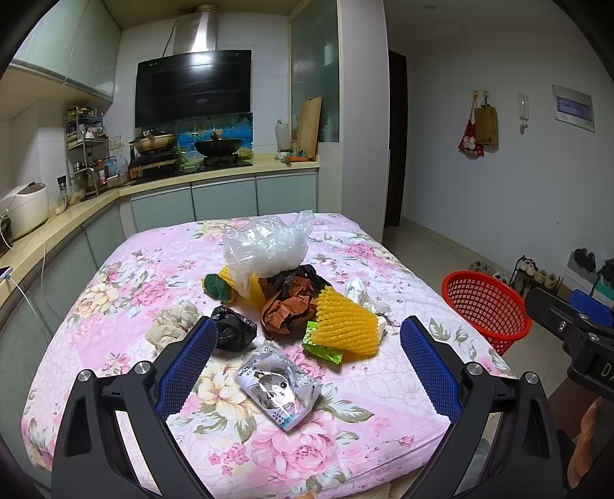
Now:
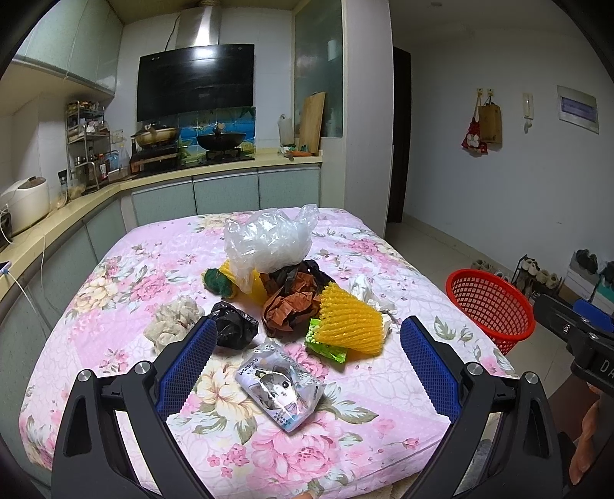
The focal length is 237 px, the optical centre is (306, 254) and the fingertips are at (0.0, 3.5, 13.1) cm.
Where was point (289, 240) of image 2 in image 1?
[286, 245]
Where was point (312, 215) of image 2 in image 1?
[308, 221]
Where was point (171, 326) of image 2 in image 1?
[172, 329]
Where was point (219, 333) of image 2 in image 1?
[219, 335]
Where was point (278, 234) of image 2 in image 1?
[275, 240]
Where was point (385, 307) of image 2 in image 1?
[380, 310]
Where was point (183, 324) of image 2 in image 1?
[184, 327]
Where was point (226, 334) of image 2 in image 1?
[226, 337]
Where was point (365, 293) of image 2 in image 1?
[361, 296]
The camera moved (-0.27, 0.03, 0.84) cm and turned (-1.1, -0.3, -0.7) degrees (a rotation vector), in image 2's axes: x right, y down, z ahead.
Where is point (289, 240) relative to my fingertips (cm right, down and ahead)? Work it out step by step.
Same point in image 1: (286, 245)
Lens distortion: small
Without the rotation = (286, 245) rotated by (1.1, 0.3, 0.7) degrees = (287, 240)
Shift in x = 287 - 289 = -2 px, too small to triangulate
Estimated depth ≈ 25.0 cm
Right of the camera = (x - centre x) * depth / focal length = (289 - 306) * 25.0 / 237 = -1.8 cm
Down from the camera = (y - centre y) * depth / focal length = (240 - 254) * 25.0 / 237 = -1.5 cm
Offset = (right, down, depth) - fingertips = (-1.8, -1.5, 25.0) - (0.0, 3.5, 13.1) = (-1.8, -5.0, 11.9) cm
Would the fingertips close on that exact spot? no
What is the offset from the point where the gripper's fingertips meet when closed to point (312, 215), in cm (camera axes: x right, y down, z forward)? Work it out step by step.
Same point in image 1: (308, 221)
Lens distortion: small
Without the rotation = (308, 221) rotated by (1.1, 0.3, 0.7) degrees = (310, 216)
Shift in x = 310 - 312 = -2 px, too small to triangulate
Estimated depth ≈ 28.3 cm
Right of the camera = (x - centre x) * depth / focal length = (312 - 306) * 28.3 / 237 = 0.7 cm
Down from the camera = (y - centre y) * depth / focal length = (215 - 254) * 28.3 / 237 = -4.7 cm
Offset = (right, down, depth) - fingertips = (0.7, -4.7, 28.3) - (0.0, 3.5, 13.1) = (0.7, -8.2, 15.2) cm
Would the fingertips close on that exact spot? no
